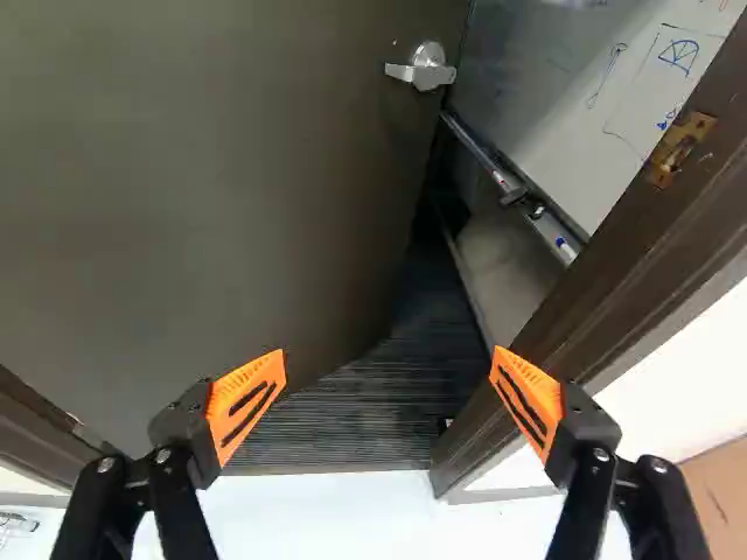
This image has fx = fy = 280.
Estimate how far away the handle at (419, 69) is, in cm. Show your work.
True size ≈ 7.8 cm
Endpoints: (412, 56), (431, 90)
Size in pixels = √((431 − 412)² + (90 − 56)²) = 39 px
Distance from the camera = focal length × true size ÷ size in pixels = 280 × 7.8 ÷ 39 = 56.0 cm
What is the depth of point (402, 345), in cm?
130.3
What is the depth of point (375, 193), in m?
0.748
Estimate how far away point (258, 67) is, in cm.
42.5
